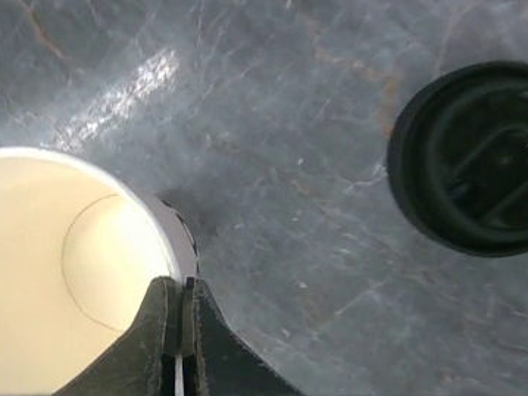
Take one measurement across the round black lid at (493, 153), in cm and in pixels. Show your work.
True size ≈ 8.7 cm
Opposite edges: (493, 62), (493, 256)
Apparent size = 256 - 62 = 194 px
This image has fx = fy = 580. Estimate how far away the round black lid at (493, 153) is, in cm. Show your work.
Distance = focal length × true size / apparent size = 580 × 8.7 / 194 = 26.0 cm
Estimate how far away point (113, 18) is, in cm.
29.3
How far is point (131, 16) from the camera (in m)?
0.29
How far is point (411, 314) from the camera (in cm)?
28.9
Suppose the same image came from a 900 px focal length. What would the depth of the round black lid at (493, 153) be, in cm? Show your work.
Distance = focal length × true size / apparent size = 900 × 8.7 / 194 = 40.4 cm
